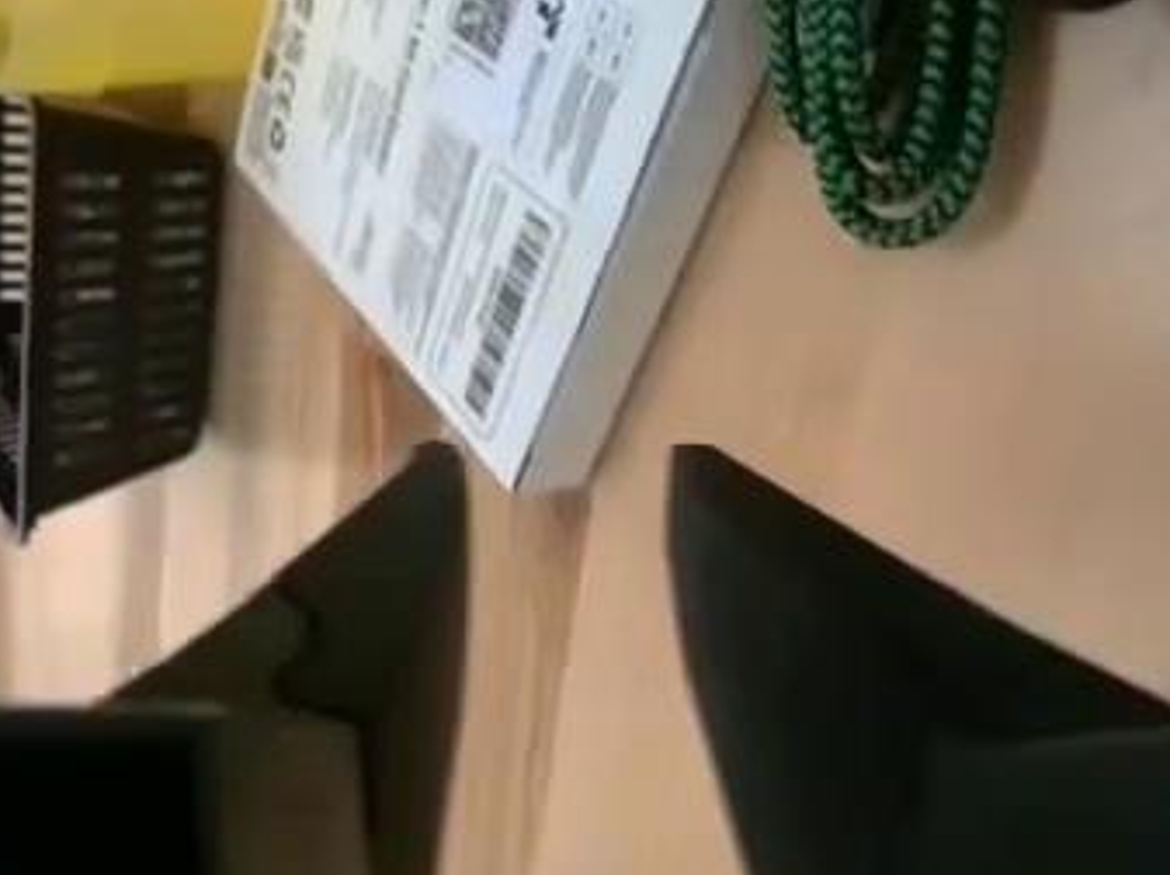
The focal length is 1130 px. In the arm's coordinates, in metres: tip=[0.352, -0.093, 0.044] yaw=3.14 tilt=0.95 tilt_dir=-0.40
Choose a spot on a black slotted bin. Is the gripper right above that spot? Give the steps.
Black slotted bin: pixel (60, 199)
Spot straight below the gripper: (890, 444)
Offset right in the image ≈ -0.180 m
Offset up in the image ≈ 0.039 m
Image right, in the arm's axes = (cos(yaw), sin(yaw)) = (cos(3.14), sin(3.14)) = (-1.000, 0.002)
Image up, in the arm's axes = (-sin(yaw), cos(yaw)) = (-0.002, -1.000)
Move = offset right × image right + offset up × image up = -0.180 × (-1.000, 0.002) + 0.039 × (-0.002, -1.000) = (0.180, -0.039) m
Goal = tip + move = (0.352, -0.093) + (0.180, -0.039) = (0.532, -0.132) m
Distance to move = √(0.180² + (-0.039)²) = 0.184 m
Lined up (within 0.02 m)? 0.184 ≥ 0.02, so no
